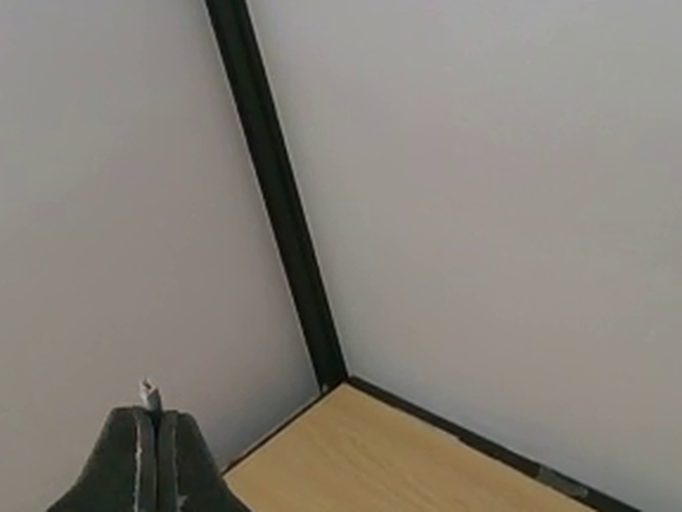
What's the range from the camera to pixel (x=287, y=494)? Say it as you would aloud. one hundred one centimetres
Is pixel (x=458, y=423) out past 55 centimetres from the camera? yes
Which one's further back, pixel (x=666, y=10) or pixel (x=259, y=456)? pixel (x=259, y=456)
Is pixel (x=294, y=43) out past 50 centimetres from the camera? yes
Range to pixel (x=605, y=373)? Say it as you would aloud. eighty-four centimetres
